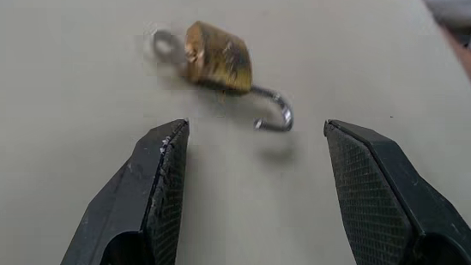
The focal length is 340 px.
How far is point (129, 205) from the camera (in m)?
0.06
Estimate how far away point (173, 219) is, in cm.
7.6
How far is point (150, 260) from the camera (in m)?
0.06
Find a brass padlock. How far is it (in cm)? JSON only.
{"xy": [217, 54], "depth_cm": 11.5}
